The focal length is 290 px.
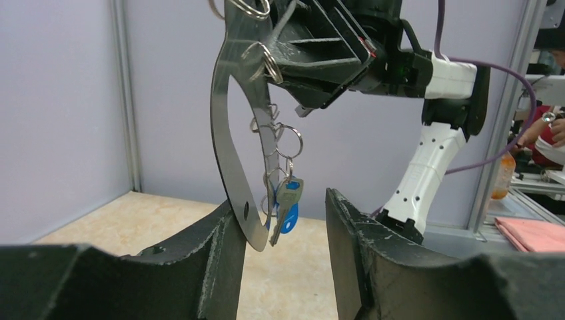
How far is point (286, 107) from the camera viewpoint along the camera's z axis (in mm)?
784

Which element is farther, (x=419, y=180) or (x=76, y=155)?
(x=76, y=155)

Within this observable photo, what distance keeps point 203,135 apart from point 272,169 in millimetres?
739

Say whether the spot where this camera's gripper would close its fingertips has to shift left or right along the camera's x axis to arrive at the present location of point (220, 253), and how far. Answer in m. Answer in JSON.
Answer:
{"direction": "left", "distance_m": 0.021}

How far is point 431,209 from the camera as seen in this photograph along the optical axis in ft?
2.581

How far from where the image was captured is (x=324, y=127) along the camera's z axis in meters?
0.775

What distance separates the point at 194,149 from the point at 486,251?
0.821 metres

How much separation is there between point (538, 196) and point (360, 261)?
1395 millimetres

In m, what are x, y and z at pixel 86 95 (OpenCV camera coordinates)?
(-0.521, -0.167, 0.738)

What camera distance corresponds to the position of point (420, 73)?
0.321 meters

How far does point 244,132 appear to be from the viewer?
82.5 centimetres

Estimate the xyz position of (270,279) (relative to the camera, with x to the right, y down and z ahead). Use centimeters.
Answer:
(-3.3, 23.0, 55.6)

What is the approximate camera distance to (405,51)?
310 mm

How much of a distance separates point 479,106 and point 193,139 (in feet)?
2.362

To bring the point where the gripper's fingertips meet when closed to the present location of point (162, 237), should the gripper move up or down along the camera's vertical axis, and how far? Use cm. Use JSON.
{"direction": "down", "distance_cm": 16.1}

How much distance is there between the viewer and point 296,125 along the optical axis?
790 mm

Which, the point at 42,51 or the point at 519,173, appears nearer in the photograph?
the point at 42,51

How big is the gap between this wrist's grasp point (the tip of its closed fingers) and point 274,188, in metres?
0.017

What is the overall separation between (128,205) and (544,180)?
1521 millimetres

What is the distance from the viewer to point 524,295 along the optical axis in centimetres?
3.1

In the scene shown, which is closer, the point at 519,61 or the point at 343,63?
the point at 343,63

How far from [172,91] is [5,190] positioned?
0.439m

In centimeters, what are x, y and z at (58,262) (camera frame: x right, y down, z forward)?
(-2.6, 1.2, 3.2)

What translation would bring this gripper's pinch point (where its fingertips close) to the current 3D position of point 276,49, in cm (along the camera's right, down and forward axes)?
(-0.6, -8.2, 1.2)

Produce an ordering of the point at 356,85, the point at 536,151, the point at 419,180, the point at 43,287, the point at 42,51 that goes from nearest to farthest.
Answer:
the point at 43,287 → the point at 356,85 → the point at 419,180 → the point at 42,51 → the point at 536,151

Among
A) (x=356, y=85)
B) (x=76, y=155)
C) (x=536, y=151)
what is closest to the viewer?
(x=356, y=85)

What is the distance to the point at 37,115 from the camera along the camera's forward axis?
626 millimetres
